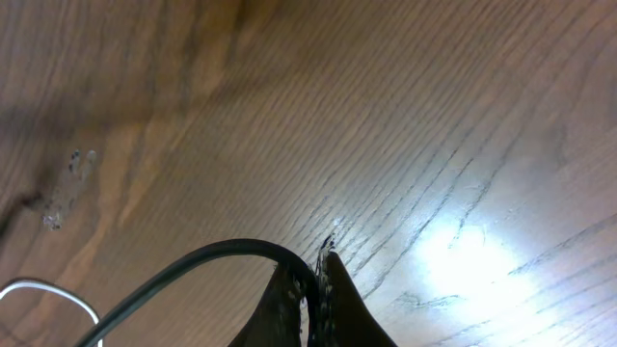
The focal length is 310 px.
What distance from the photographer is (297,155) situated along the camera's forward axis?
0.195 meters

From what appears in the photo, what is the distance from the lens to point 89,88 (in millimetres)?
198

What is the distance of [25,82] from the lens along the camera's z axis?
0.663 feet

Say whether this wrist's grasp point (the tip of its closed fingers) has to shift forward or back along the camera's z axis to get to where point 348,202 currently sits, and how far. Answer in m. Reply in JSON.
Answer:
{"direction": "forward", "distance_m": 0.105}

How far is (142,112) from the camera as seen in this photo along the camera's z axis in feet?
0.651

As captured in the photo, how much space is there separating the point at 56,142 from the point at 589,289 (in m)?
0.365

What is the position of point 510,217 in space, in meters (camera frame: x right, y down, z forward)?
(0.125, 0.028, 0.190)

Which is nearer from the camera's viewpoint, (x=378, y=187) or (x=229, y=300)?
(x=378, y=187)

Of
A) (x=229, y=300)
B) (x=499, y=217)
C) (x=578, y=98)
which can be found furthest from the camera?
(x=229, y=300)

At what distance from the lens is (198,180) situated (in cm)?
20.8

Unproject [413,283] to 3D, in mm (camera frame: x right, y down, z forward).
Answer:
(73, 76, 213)

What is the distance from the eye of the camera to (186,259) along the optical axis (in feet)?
0.753

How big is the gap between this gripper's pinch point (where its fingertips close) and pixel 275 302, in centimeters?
2.7

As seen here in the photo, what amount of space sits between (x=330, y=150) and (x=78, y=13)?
0.560 ft

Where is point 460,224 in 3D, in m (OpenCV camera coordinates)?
(0.097, 0.033, 0.195)

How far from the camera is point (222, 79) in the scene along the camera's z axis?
186 millimetres

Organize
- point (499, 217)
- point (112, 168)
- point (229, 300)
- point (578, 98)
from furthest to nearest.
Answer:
point (229, 300) → point (112, 168) → point (499, 217) → point (578, 98)

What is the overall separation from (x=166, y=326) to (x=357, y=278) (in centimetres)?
16.2

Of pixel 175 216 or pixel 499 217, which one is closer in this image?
pixel 499 217

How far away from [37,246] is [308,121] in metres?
0.237

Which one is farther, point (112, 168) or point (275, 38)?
point (112, 168)

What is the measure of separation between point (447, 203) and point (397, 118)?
63 mm

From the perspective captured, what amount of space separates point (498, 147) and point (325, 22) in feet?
0.397

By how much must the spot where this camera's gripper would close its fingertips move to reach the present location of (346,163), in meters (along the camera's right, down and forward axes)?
(0.025, -0.040, 0.098)

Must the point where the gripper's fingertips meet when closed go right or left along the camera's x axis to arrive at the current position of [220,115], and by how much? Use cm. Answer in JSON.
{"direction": "left", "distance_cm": 5.2}

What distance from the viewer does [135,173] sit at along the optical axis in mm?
213

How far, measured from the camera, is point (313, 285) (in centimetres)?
7.6
